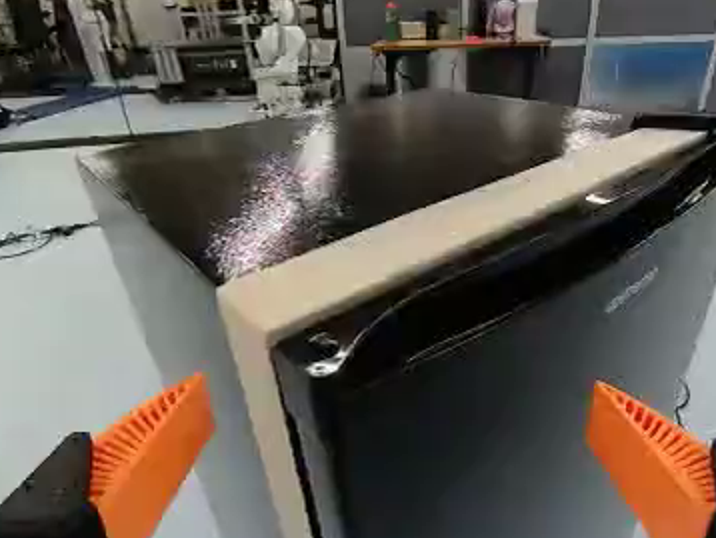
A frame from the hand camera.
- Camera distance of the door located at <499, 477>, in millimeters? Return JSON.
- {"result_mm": 282}
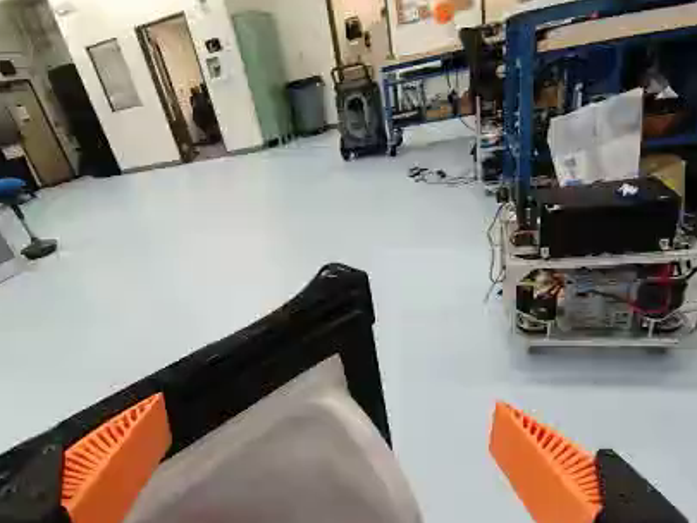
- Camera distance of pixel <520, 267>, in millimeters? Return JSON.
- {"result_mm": 1214}
